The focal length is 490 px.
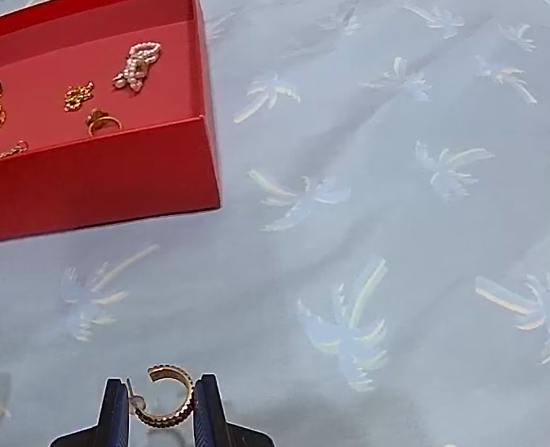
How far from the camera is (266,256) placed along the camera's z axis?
0.670ft

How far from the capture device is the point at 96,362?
172mm

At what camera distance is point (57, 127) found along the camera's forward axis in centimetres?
29.2

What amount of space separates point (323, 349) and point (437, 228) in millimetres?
80

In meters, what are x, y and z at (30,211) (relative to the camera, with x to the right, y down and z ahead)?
(-0.114, -0.007, 0.210)

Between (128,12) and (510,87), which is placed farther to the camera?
(128,12)

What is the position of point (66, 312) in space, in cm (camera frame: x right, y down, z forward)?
(-8.6, 3.7, 18.9)

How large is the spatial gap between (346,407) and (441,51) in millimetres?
262

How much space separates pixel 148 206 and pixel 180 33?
0.209 m

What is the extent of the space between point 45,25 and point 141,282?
291 millimetres

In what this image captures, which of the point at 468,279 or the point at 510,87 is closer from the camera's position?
the point at 468,279

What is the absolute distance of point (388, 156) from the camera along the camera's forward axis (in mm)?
246

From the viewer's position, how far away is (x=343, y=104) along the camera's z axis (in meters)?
0.280

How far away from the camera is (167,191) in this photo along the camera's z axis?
0.215 m

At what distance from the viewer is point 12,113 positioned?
0.315 meters

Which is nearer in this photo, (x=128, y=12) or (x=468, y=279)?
(x=468, y=279)

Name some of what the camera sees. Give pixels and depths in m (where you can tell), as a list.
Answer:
- pale blue palm-print cloth (437, 217): 0.215 m
- small gold hoop earring (164, 403)

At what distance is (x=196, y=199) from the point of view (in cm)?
22.1
